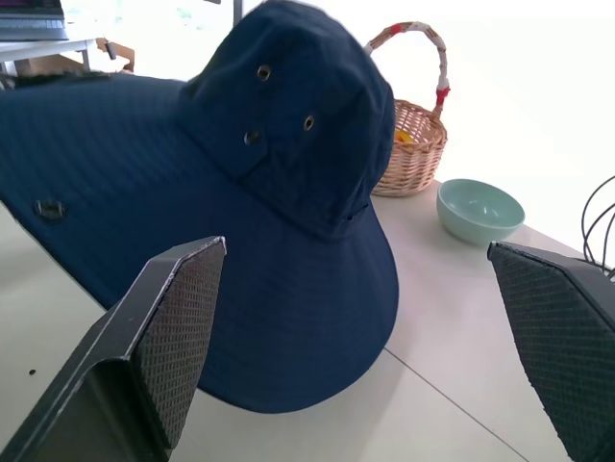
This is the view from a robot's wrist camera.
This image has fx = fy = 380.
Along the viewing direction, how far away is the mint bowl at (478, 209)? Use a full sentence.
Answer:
The mint bowl at (478, 209) sits 620 millimetres from the camera.
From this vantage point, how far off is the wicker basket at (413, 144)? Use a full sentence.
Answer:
The range from the camera to the wicker basket at (413, 144) is 585 millimetres.
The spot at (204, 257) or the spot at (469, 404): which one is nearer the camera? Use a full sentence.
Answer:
Looking at the spot at (204, 257) and the spot at (469, 404), the camera sits closer to the spot at (204, 257).
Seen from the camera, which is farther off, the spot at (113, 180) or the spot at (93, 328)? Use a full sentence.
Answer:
Looking at the spot at (113, 180) and the spot at (93, 328), the one further back is the spot at (113, 180).
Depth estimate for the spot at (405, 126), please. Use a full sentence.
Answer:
The spot at (405, 126) is at a depth of 702 millimetres.
